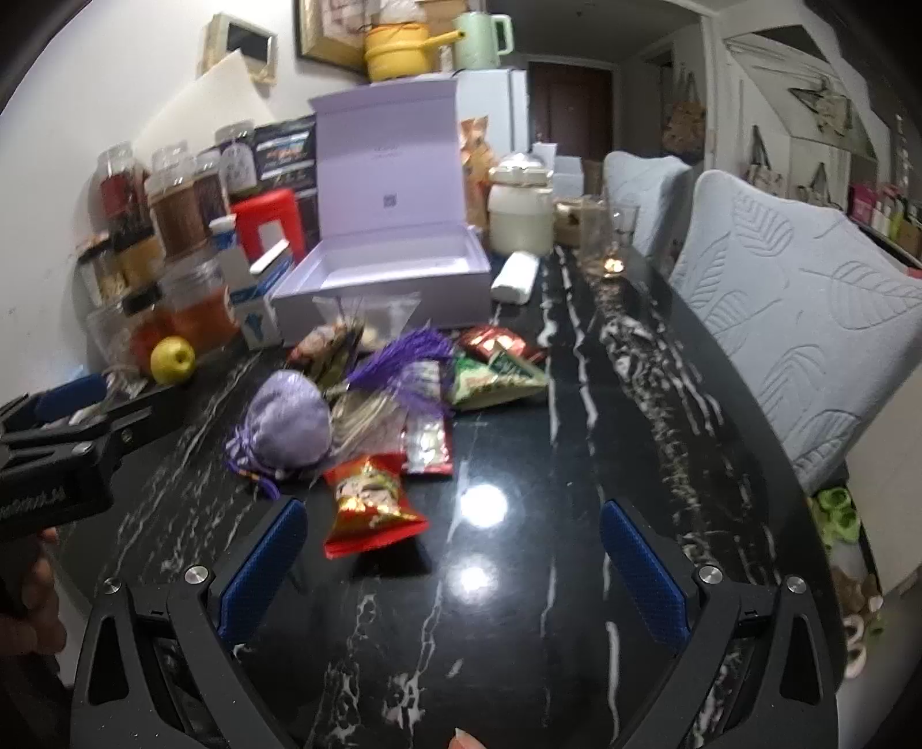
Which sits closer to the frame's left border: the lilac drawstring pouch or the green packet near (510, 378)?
the lilac drawstring pouch

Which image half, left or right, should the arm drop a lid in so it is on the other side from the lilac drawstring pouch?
right

